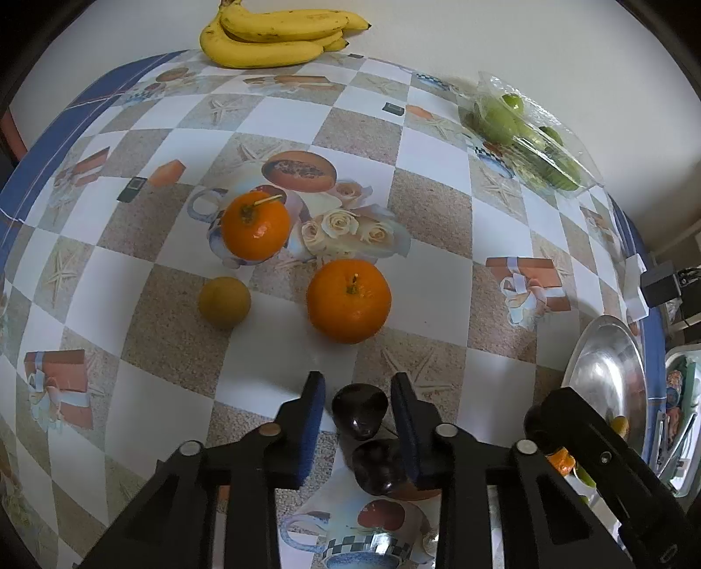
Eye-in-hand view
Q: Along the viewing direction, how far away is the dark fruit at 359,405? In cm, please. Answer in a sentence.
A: From where the picture was taken, the dark fruit at 359,405 is about 11.1 centimetres away.
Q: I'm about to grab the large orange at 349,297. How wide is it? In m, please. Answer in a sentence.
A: A gripper closing on the large orange at 349,297 needs an opening of about 0.038 metres.
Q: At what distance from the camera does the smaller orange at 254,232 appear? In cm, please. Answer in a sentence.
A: The camera is separated from the smaller orange at 254,232 by 11.9 centimetres.
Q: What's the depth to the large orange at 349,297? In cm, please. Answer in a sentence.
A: The estimated depth of the large orange at 349,297 from the camera is 11.4 centimetres.
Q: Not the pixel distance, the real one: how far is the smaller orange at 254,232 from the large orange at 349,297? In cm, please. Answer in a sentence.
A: In the real scene, the smaller orange at 254,232 and the large orange at 349,297 are separated by 5.6 centimetres, point to point.
